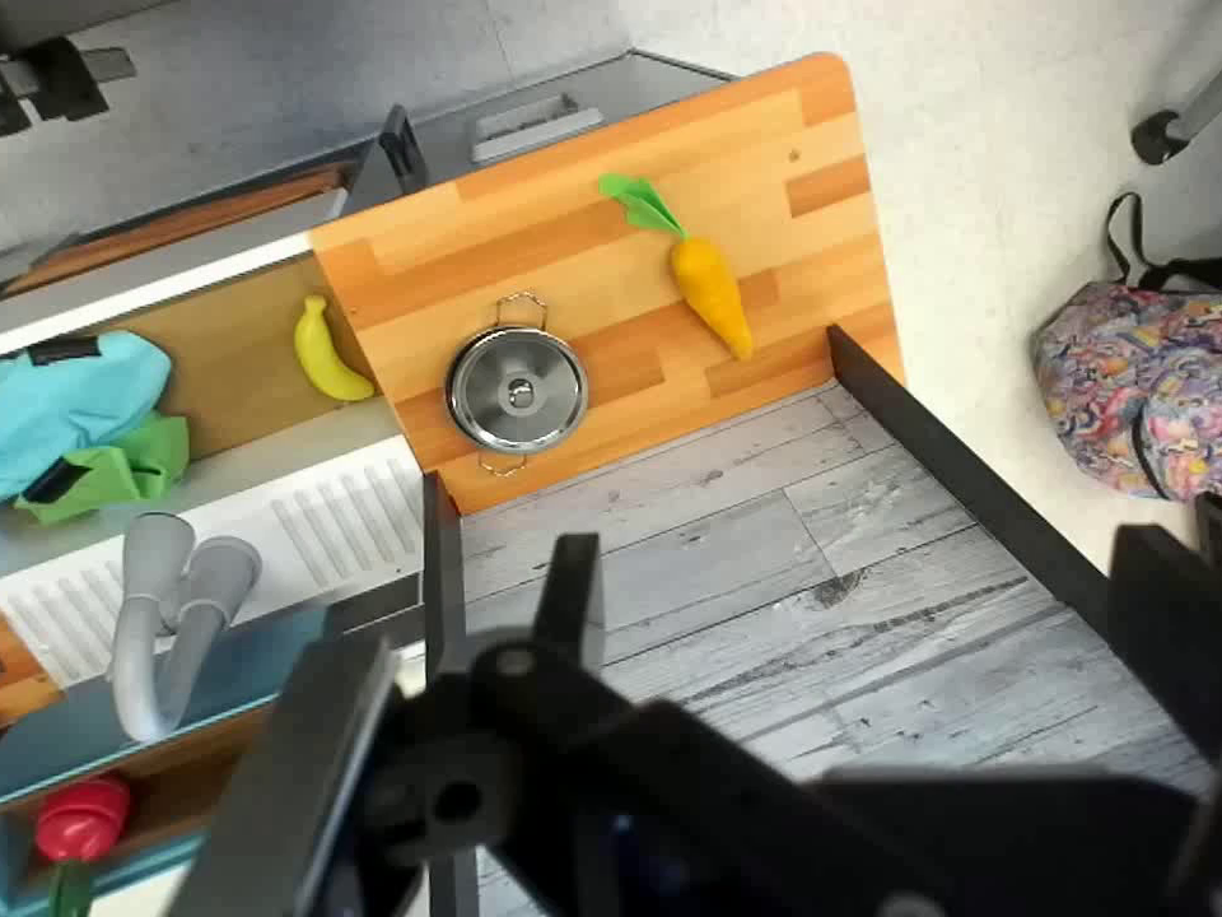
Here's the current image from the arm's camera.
Any idea how wide the lid is in inches?
It measures about 3.9 inches.
How far from the camera would you say the lid is in inches?
The camera is 26.0 inches from the lid.
